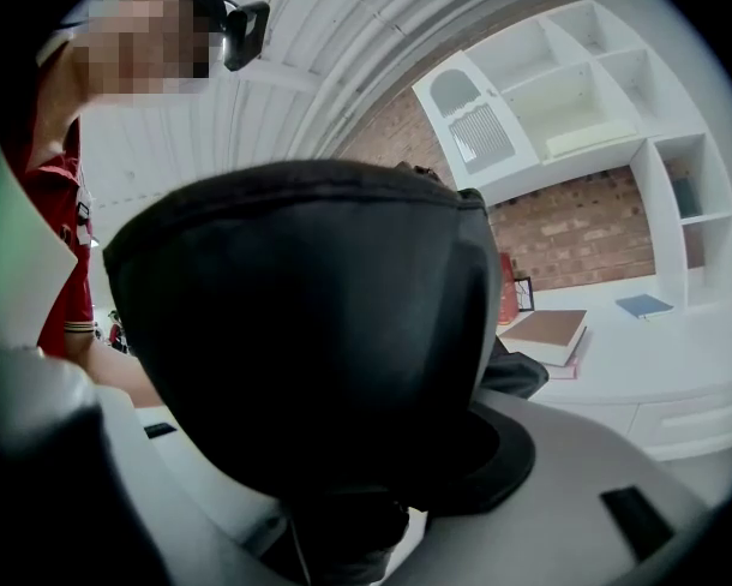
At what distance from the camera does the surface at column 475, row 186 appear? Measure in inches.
20.6in
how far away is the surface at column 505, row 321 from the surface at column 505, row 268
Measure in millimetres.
211mm
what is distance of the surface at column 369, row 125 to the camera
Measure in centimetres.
122.9cm
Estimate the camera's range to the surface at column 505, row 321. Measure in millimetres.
580mm
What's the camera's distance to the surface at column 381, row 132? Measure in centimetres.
115.7cm
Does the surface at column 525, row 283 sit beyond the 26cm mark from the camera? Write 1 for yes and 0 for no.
1
